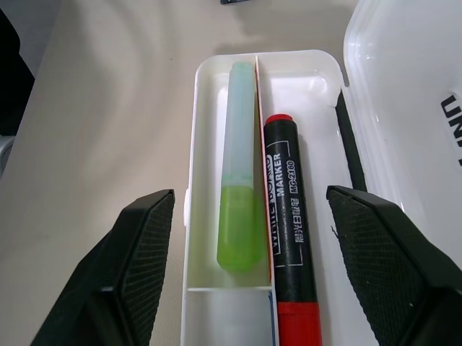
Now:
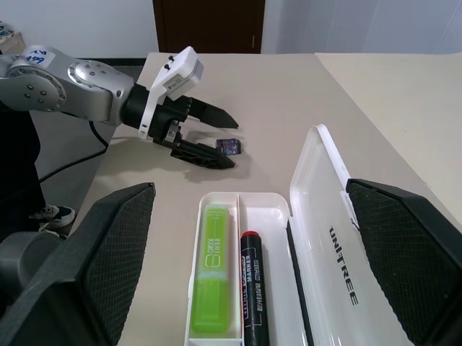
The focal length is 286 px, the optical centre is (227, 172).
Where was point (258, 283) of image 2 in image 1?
[294, 198]
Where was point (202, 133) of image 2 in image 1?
out of view
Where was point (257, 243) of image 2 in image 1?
[290, 133]
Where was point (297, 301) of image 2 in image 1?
hidden
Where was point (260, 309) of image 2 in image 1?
[300, 240]
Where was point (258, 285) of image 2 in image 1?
[294, 201]
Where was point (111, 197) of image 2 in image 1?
on the gripper
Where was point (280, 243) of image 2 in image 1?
[326, 128]
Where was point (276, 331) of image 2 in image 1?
[324, 266]
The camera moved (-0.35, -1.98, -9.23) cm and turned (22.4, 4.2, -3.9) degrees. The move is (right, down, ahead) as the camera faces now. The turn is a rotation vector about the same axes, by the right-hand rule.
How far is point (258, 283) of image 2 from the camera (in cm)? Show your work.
Same point in image 1: (294, 198)
Lens distortion: small
With the camera's turn undone = (294, 198) rotated by (-22.4, -4.2, 3.9) degrees = (273, 325)
Parallax in y = 325 - 283 = 42 px
Pixels from centre = 325 - 172 = 153 px
Depth = (focal length * move down - pixels from centre * move ahead) / parallax = (286 * (-1.98) - 153 * (-9.23)) / 42 = (-566.28 - (-1412.19)) / 42 = 845.91 / 42 = 20.1 cm
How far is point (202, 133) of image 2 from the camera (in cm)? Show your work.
Same point in image 1: out of view, so can't triangulate
Estimated depth: about 39.0 cm
